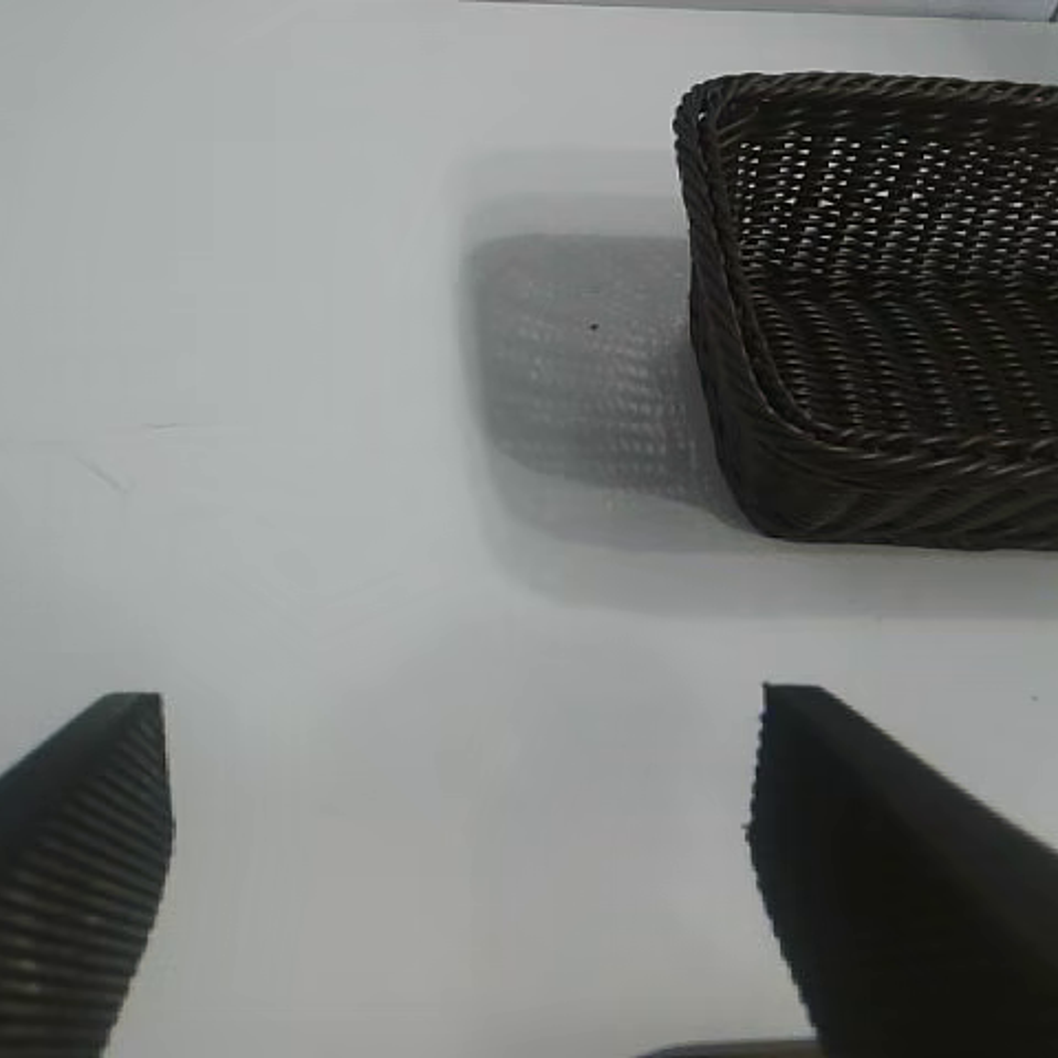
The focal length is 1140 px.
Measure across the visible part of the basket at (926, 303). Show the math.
Actual size ≈ 18.6 cm
Edge pixels: (919, 78), (919, 543)
Size in pixels = 543 - 78 = 465 px
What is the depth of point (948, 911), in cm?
8.5
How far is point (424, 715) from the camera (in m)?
0.384
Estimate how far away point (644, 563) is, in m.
0.430
